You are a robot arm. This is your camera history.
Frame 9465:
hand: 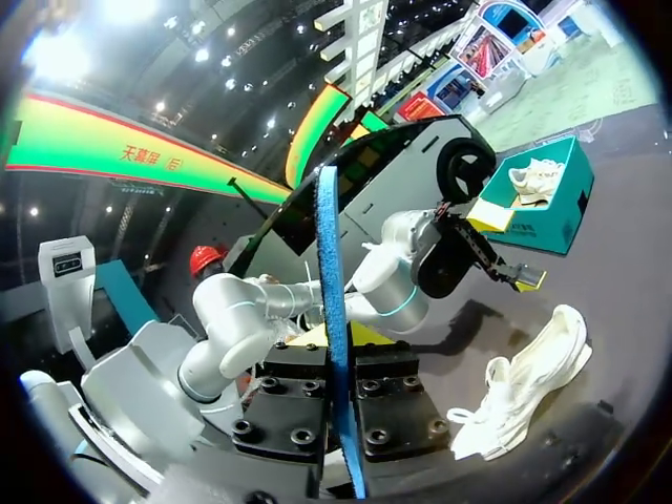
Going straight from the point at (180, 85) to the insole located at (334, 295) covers 619 cm.
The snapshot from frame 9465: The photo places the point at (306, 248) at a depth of 275 cm.
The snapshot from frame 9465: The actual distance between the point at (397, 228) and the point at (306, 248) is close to 238 cm.
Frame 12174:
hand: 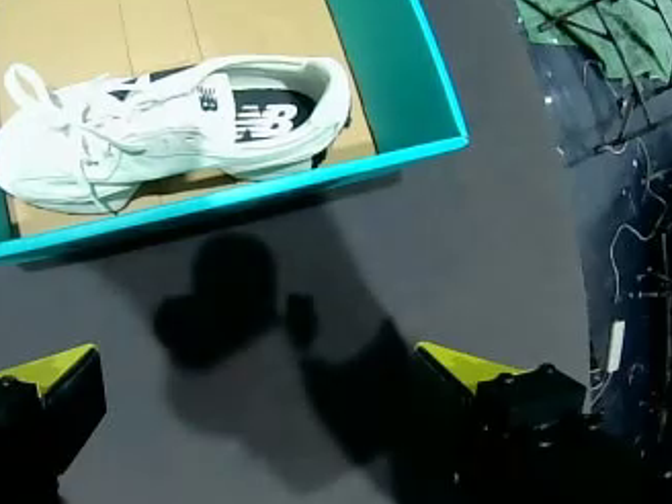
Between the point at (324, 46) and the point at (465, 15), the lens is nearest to the point at (324, 46).
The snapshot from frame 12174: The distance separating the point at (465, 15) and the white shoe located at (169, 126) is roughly 41 cm.
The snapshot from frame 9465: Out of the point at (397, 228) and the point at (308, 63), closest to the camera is the point at (397, 228).
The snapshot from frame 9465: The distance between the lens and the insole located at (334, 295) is 9 cm.
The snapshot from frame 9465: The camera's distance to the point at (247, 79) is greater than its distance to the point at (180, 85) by 118 cm.
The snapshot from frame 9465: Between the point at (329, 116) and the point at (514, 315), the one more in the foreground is the point at (514, 315).
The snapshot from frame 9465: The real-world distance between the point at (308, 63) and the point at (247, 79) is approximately 207 cm.
